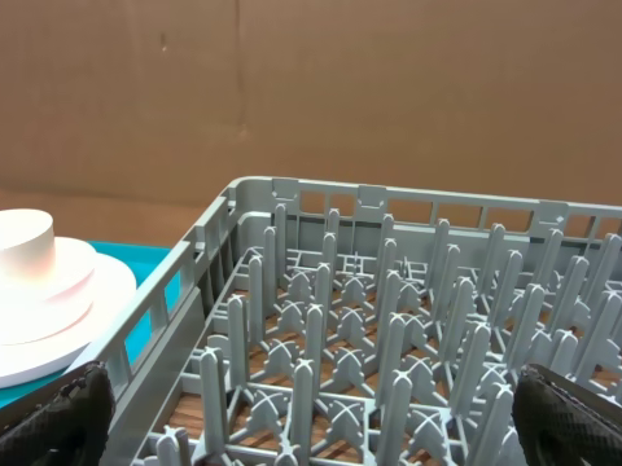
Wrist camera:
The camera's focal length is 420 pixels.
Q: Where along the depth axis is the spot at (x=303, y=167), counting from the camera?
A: 60.1 cm
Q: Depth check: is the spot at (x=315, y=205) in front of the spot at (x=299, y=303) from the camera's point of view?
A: No
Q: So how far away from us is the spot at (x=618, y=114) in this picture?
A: 52.2 cm
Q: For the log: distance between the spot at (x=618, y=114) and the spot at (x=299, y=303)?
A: 47.0 cm
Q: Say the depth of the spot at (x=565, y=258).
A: 42.3 cm
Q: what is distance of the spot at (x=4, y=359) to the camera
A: 32.3 cm
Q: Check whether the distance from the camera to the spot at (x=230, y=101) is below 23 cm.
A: No
